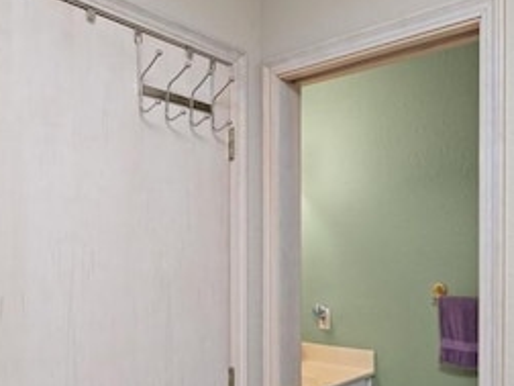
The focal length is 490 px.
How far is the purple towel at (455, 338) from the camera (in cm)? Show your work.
Edge pixels: (457, 296), (457, 370)
Real size ≈ 33.4 cm
Size in the image = 370 - 296 = 74 px
Depth = focal length · real size / size in the image = 490 · 33.4 / 74 = 221.2 cm
